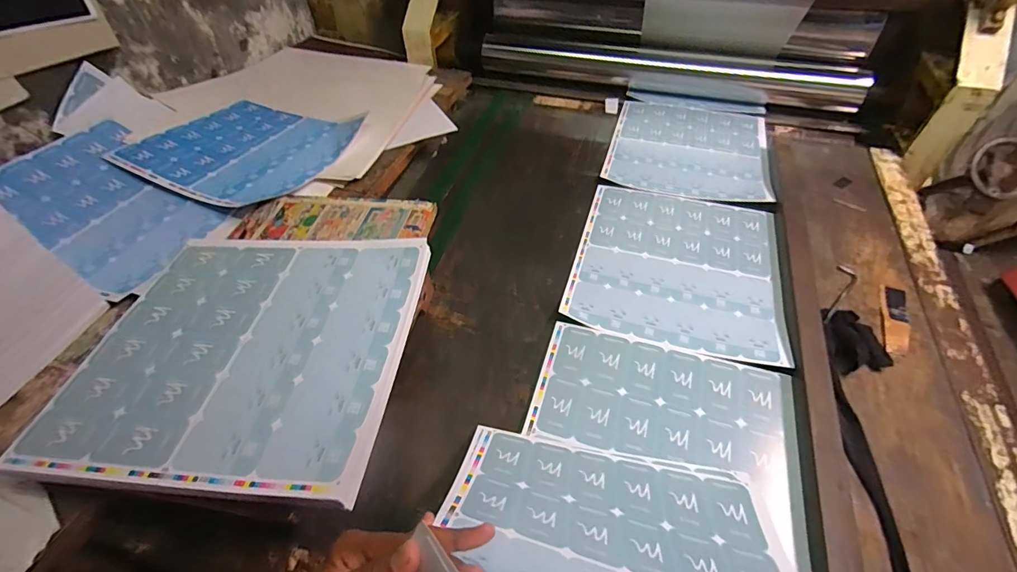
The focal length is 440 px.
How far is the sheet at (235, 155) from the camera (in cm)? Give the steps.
Endpoints: (105, 158), (363, 115)
Real size ≈ 53.8 cm
Size in the image = √((363 - 105)² + (158 - 115)²) = 262 px
Distance = focal length · real size / size in the image = 440 · 53.8 / 262 = 90.4 cm
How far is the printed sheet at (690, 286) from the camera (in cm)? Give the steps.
Endpoints: (560, 302), (788, 339)
Real size ≈ 42.9 cm
Size in the image = √((788 - 560)² + (339 - 302)²) = 231 px
Distance = focal length · real size / size in the image = 440 · 42.9 / 231 = 81.7 cm
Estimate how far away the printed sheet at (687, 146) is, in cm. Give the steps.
Endpoints: (600, 172), (775, 198)
Real size ≈ 42.4 cm
Size in the image = √((775 - 600)² + (198 - 172)²) = 177 px
Distance = focal length · real size / size in the image = 440 · 42.4 / 177 = 105.4 cm
